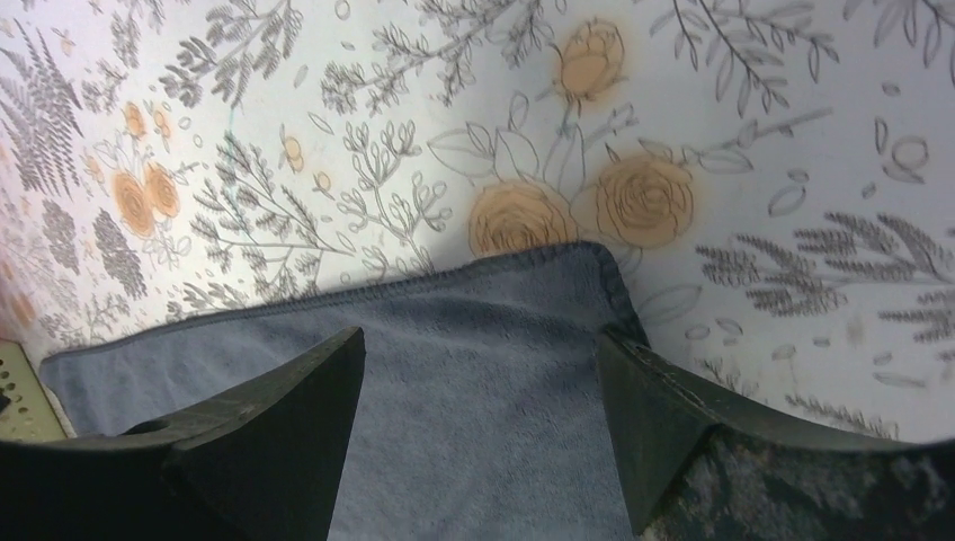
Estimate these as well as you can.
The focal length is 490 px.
Question: Moving forward 5 cm along where it's aimed, does the hand stay short of the floral-print covering at [267, 151]?
A) No
B) Yes
Answer: B) Yes

Question: I need to line up with the floral-print covering at [267, 151]. How far sideways?
A) left 9.2 cm
B) right 9.2 cm
Answer: A) left 9.2 cm

Question: How far is the dark grey-blue cloth towel at [479, 462] from where the fingertips are?
A) 4.2 cm
B) 1.1 cm
C) 2.2 cm
D) 8.2 cm
Answer: D) 8.2 cm

